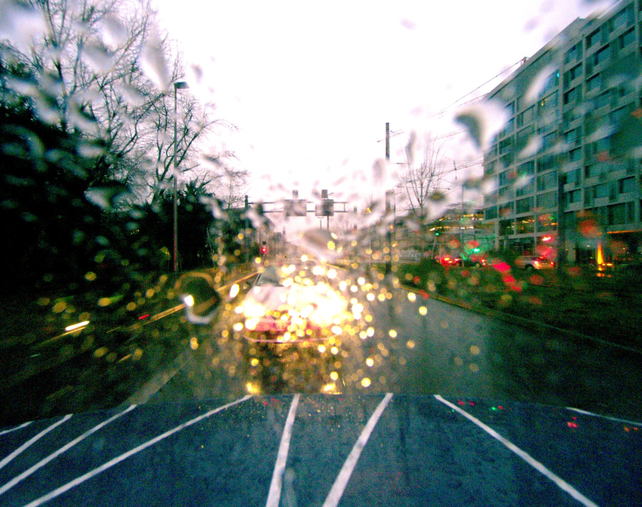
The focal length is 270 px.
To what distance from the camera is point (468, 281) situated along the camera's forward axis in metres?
14.7

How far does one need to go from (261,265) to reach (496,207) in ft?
166

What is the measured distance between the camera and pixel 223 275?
52.5 feet

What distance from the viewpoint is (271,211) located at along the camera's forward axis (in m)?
27.4

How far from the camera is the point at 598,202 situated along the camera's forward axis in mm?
37872

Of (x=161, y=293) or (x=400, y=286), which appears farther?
(x=400, y=286)

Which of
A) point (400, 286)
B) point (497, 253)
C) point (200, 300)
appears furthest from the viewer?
point (497, 253)

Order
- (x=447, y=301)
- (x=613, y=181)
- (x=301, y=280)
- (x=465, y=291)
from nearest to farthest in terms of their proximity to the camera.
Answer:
(x=301, y=280), (x=447, y=301), (x=465, y=291), (x=613, y=181)

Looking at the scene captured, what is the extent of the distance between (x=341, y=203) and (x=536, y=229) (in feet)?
130

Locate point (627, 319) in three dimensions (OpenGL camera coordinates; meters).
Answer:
(6.74, -1.48, -6.70)

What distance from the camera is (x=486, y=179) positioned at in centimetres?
6194

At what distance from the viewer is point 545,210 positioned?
47.5m

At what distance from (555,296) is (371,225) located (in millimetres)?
14353

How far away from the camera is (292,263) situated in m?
20.5

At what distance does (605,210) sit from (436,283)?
3781 centimetres

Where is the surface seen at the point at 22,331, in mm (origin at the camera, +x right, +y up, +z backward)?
(-4984, -1289, -4092)

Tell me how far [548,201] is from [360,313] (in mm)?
53696

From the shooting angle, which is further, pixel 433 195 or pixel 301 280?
pixel 433 195

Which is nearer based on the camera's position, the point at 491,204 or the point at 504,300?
the point at 504,300

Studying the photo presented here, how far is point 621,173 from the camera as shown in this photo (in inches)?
1393

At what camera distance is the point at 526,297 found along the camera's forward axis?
381 inches

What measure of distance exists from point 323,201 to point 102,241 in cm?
2202

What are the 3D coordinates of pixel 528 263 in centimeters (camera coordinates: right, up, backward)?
(1731, -83, -2470)
